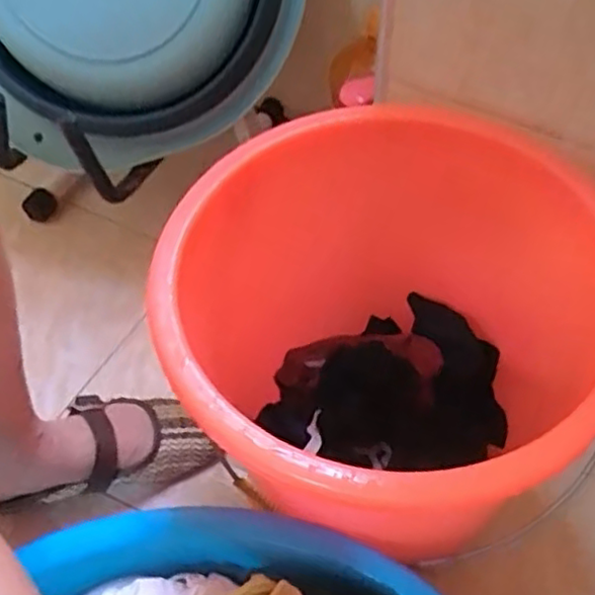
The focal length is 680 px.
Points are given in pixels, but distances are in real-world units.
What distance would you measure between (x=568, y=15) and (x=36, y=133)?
0.539 metres

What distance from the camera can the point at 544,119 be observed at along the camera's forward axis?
1.826 ft

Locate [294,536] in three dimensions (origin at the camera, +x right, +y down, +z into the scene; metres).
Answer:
(-0.002, 0.171, 0.469)

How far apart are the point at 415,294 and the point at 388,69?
19.5 centimetres

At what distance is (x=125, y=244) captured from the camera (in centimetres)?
88.3

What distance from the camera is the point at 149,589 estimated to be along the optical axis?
45.7 cm

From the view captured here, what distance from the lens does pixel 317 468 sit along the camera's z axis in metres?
0.358

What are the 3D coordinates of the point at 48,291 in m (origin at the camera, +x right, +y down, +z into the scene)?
(-0.279, -0.001, 0.819)

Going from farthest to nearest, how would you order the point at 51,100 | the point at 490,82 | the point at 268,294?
1. the point at 51,100
2. the point at 268,294
3. the point at 490,82

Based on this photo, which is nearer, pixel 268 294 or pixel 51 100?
pixel 268 294

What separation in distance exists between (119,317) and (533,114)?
497 mm

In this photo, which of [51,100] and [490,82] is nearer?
[490,82]

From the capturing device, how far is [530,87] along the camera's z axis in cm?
54.6

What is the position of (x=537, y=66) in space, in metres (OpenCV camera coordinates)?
(0.184, -0.174, 0.527)

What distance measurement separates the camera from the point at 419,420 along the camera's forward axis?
1.988 ft

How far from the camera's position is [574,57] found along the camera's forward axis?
499 mm

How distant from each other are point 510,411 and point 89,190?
582mm

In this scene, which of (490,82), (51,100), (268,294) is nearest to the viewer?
(490,82)

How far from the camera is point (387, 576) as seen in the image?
0.440 meters

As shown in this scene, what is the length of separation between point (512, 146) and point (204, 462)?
401mm

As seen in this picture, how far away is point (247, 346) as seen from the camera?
683 mm

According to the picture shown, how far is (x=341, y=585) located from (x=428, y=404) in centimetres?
20.9
